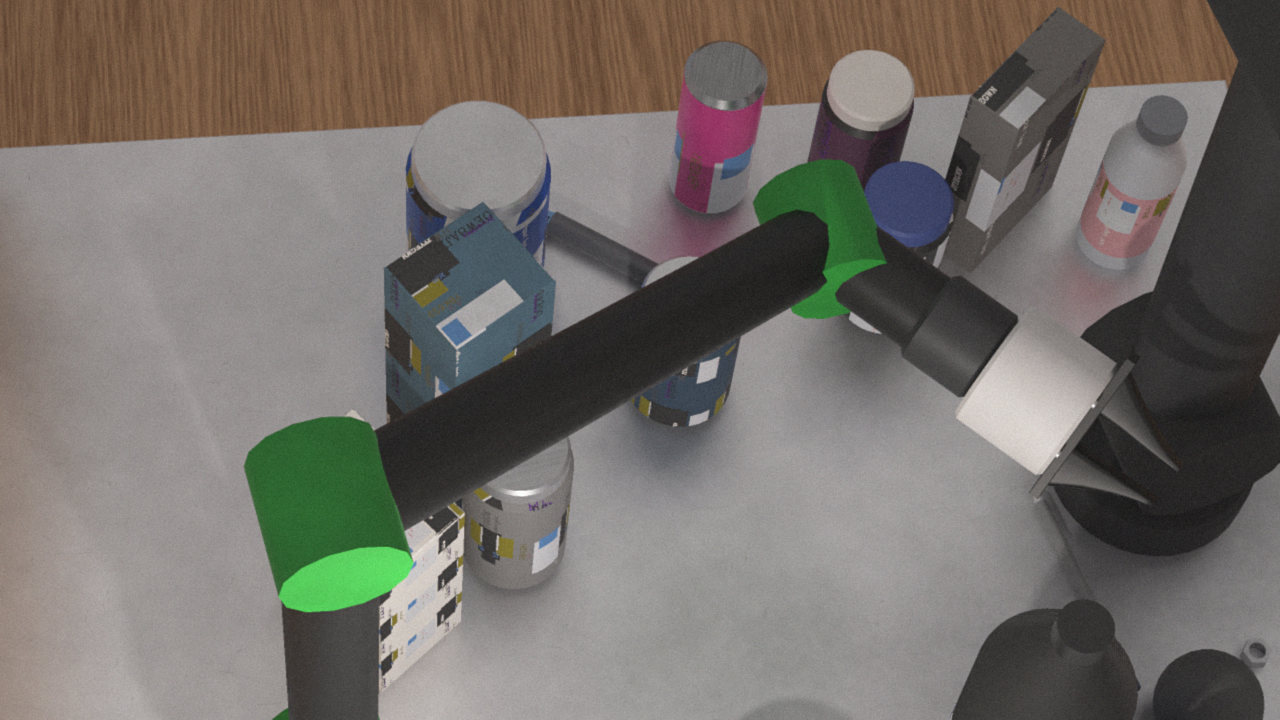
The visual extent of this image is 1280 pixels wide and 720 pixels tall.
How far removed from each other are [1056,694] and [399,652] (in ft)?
1.410

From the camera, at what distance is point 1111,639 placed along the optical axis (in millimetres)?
1464

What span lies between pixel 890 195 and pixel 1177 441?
0.236 metres

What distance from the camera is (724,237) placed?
192.5 centimetres

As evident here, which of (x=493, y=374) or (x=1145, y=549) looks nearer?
(x=493, y=374)

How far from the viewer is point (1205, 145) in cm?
198.7

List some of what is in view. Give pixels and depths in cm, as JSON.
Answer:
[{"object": "bottle", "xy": [1134, 185], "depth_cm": 184.5}, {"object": "jar", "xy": [521, 520], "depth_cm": 170.0}]

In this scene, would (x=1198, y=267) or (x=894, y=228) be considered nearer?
(x=1198, y=267)

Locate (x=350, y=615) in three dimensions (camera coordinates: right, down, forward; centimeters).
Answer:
(-13.3, 11.7, 132.7)

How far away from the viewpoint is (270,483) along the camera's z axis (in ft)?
4.150

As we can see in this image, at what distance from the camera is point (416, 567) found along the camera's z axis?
164.3cm

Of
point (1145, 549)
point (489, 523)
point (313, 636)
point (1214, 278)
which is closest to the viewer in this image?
point (313, 636)

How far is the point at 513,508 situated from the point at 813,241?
0.266 metres

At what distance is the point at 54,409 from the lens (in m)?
1.831

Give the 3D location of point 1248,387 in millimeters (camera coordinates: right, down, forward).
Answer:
(359, 16, 1704)

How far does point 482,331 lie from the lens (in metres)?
1.644

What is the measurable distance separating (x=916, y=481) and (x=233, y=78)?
1342 mm

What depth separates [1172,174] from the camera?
72.50 inches
